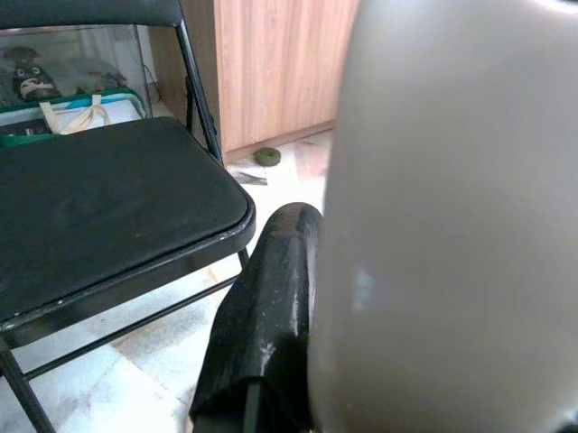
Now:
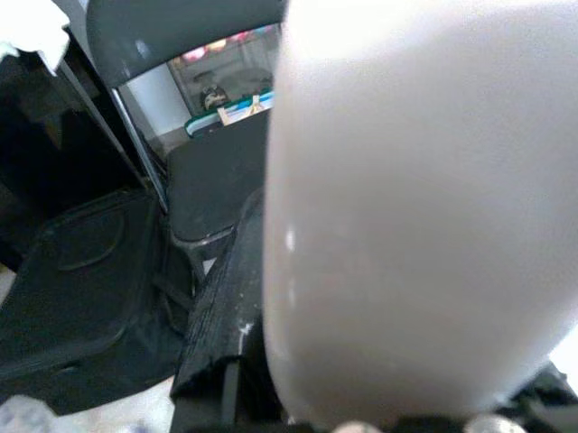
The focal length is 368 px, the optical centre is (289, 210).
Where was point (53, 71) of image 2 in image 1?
out of view
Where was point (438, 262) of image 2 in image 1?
out of view
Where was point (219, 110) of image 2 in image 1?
[43, 105]
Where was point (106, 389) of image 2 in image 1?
out of view
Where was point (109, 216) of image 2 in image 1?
out of view
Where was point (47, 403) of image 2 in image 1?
out of view
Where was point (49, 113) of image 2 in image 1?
out of view
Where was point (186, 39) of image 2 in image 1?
out of view
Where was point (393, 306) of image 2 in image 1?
out of view
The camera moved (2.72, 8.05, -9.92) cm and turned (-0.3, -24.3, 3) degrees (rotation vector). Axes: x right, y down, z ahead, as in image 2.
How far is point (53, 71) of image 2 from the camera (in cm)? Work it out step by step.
In image 1: out of view, so can't triangulate
Depth ≈ 81.5 cm
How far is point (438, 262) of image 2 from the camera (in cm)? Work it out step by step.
In image 1: out of view, so can't triangulate
Depth ≈ 5.8 cm
